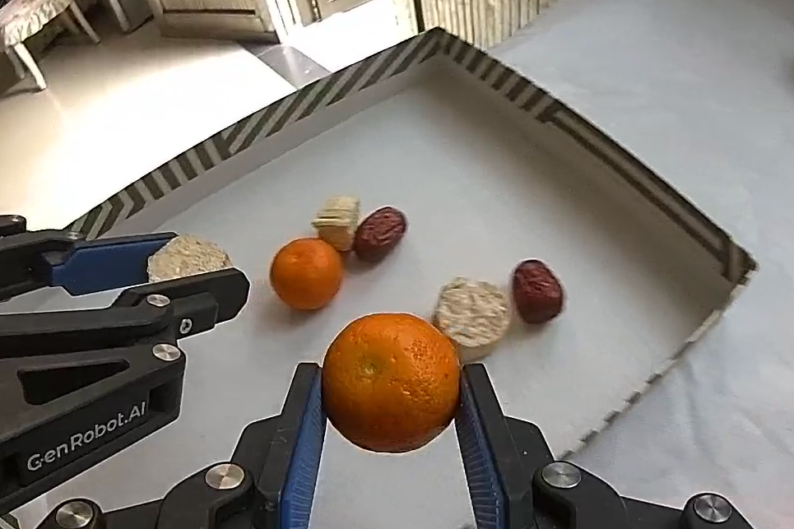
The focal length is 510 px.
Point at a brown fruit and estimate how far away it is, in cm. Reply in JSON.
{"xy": [539, 296], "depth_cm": 19.2}
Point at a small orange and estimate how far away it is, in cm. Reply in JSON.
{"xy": [387, 370], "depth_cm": 10.6}
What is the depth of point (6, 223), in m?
0.144
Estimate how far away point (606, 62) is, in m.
0.300
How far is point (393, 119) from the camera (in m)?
0.288
